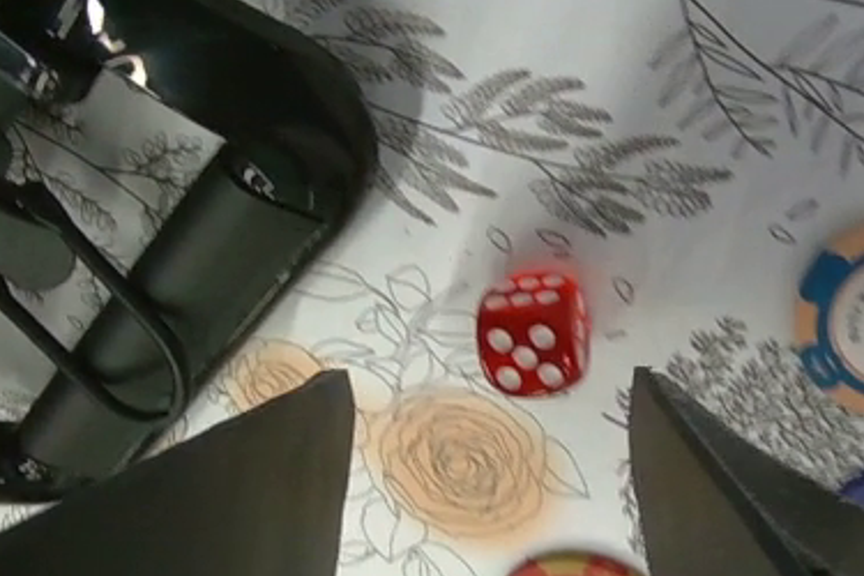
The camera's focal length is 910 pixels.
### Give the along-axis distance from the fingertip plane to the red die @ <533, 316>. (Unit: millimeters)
Projected onto the approach axis, the distance from the fingertips to the red die @ <533, 316> comes to 15 millimeters.

